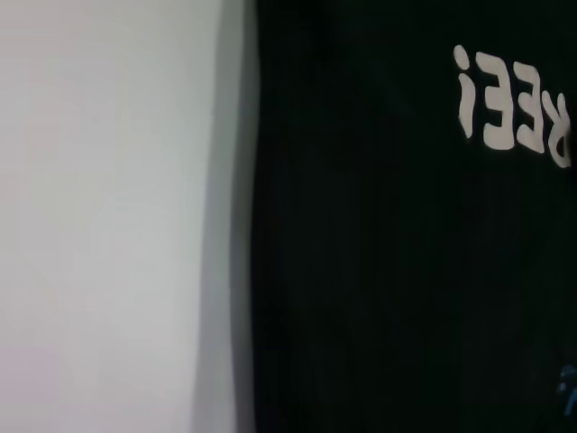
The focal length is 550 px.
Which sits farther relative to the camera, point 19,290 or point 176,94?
point 176,94

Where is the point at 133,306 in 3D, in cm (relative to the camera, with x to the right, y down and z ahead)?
(-4.5, 2.6, 16.6)

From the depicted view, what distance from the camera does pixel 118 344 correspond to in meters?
0.162

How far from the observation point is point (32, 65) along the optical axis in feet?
0.512

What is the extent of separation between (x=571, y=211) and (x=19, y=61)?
332mm

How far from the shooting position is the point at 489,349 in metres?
0.278

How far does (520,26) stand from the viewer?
13.55 inches

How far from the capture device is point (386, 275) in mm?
232

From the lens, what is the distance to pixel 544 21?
36.3cm

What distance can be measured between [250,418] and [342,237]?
0.243ft

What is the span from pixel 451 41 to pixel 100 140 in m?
0.203

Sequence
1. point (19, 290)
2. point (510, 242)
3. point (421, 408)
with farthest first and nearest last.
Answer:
point (510, 242), point (421, 408), point (19, 290)

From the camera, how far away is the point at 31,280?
0.149 m

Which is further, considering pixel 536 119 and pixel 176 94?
pixel 536 119

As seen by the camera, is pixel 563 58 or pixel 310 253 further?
pixel 563 58

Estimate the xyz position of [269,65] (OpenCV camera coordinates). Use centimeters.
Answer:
(-0.5, -5.8, 20.7)

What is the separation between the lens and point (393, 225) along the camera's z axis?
23.8 cm

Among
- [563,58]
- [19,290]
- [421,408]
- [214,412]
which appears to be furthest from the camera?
[563,58]

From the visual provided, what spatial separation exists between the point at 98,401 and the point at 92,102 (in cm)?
8.7

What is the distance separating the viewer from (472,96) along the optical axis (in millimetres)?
297

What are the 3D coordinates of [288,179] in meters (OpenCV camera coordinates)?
(0.002, -0.015, 0.200)

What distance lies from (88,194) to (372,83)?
129mm
